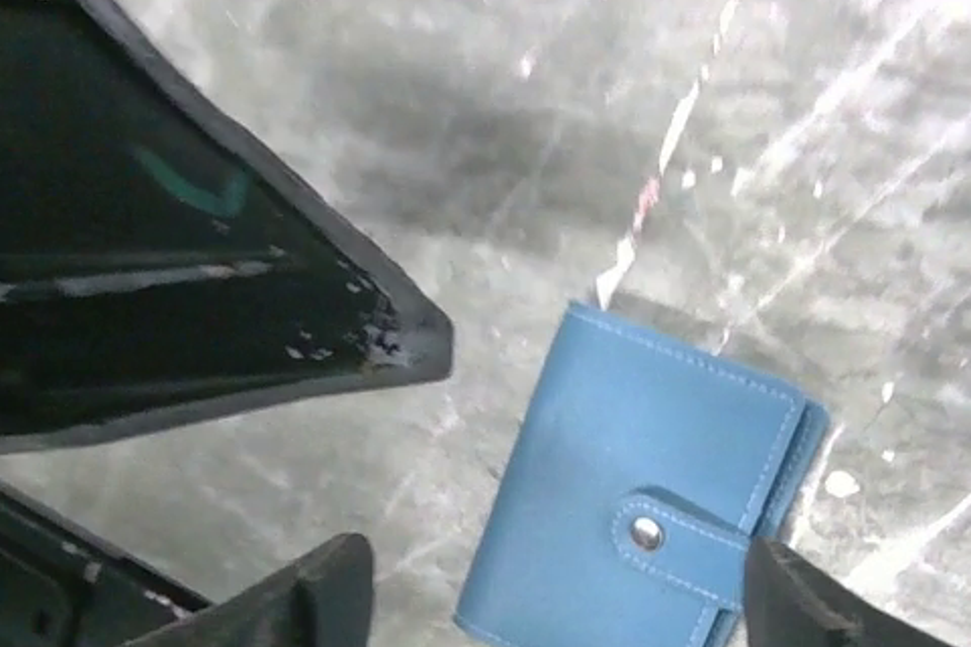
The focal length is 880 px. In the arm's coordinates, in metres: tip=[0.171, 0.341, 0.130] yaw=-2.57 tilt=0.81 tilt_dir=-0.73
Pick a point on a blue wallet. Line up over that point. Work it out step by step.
Blue wallet: pixel (660, 459)
Spot straight below the gripper: (670, 484)
Offset right in the image ~ -0.003 m
Offset up in the image ~ 0.007 m
Image right, in the arm's axes = (cos(yaw), sin(yaw)) = (cos(-2.57), sin(-2.57)) = (-0.841, -0.541)
Image up, in the arm's axes = (-sin(yaw), cos(yaw)) = (0.541, -0.841)
Move = offset right * image right + offset up * image up = -0.003 * (-0.841, -0.541) + 0.007 * (0.541, -0.841) = (0.006, -0.004) m
Target = tip + move = (0.171, 0.341) + (0.006, -0.004) = (0.177, 0.337) m
Distance to move = sqrt(0.006**2 + (-0.004)**2) = 0.007 m
Lined up already (within 0.02 m)? 0.007 < 0.02, so yes
